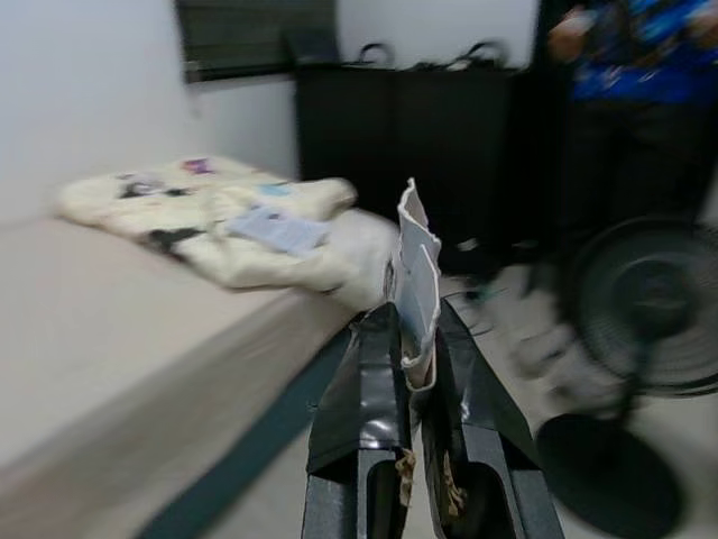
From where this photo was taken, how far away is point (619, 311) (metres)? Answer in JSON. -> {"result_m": 0.892}
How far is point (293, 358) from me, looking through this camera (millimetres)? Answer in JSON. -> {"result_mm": 987}
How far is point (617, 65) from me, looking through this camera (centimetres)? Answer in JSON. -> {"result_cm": 117.4}
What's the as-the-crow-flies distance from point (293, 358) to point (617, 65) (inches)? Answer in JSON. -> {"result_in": 43.3}
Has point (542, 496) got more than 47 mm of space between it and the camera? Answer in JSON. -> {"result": true}
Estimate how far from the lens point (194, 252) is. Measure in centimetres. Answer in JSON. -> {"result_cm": 100.6}
